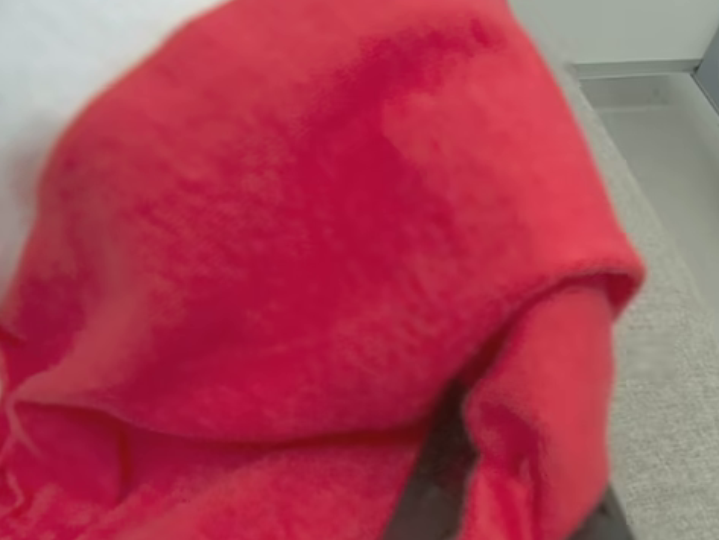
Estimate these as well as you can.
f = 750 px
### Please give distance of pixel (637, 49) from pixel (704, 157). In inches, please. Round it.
7 inches.

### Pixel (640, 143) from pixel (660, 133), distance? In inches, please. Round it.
2 inches.

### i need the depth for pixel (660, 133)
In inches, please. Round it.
35 inches.

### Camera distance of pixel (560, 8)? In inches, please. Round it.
28 inches.

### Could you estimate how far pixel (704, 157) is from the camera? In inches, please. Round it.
34 inches.

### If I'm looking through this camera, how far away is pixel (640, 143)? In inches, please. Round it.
34 inches.

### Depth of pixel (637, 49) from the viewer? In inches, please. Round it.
31 inches.

